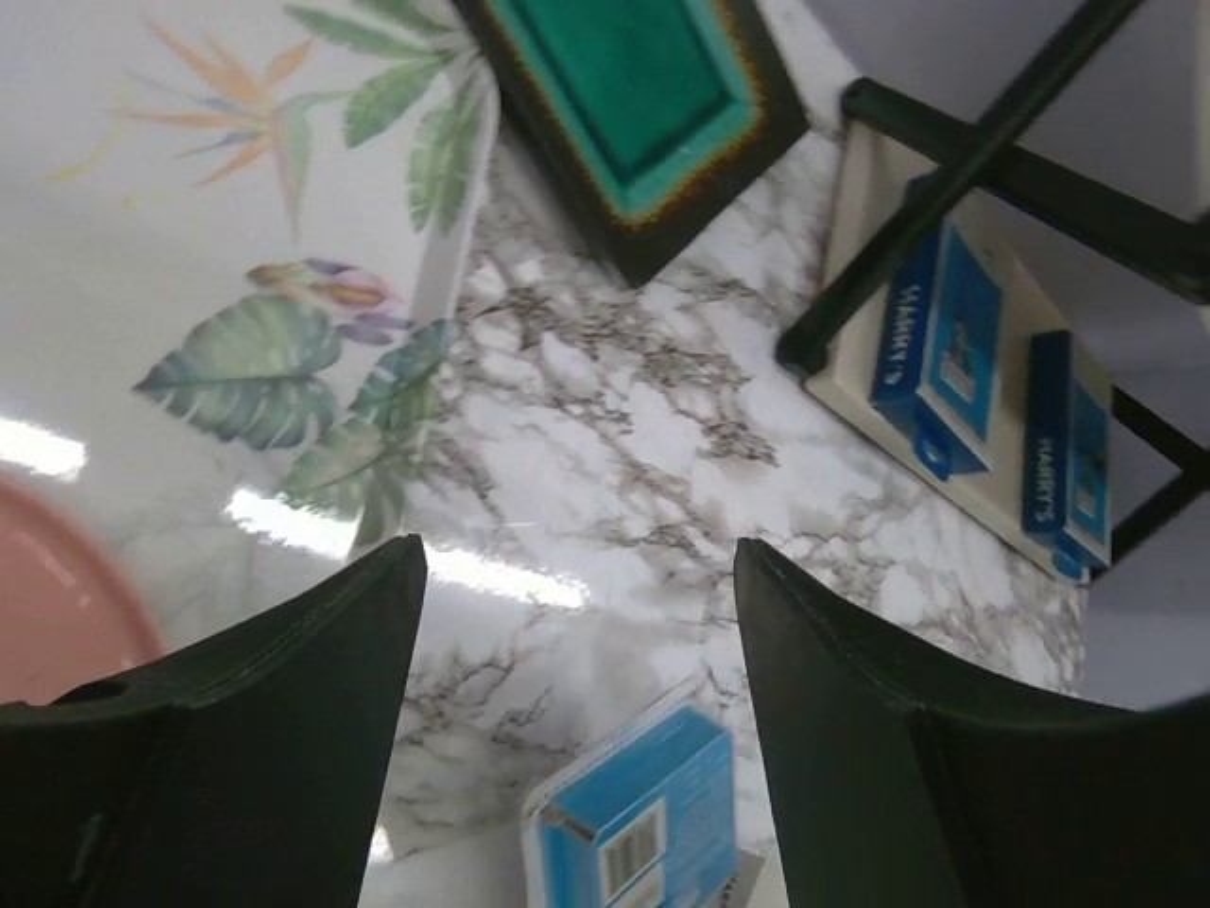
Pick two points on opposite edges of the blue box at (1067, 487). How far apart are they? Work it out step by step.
True size ≈ 21.4 cm
Edge pixels: (1067, 331), (1067, 574)
Size in pixels = 574 - 331 = 243 px
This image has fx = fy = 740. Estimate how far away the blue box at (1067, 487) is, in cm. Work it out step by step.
Depth = focal length * true size / size in pixels = 740 * 21.4 / 243 = 65.2 cm
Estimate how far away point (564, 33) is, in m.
0.358
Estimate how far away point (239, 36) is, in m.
0.267
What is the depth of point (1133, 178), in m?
0.553
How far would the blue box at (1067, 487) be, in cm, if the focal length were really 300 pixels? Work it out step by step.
Depth = focal length * true size / size in pixels = 300 * 21.4 / 243 = 26.4 cm
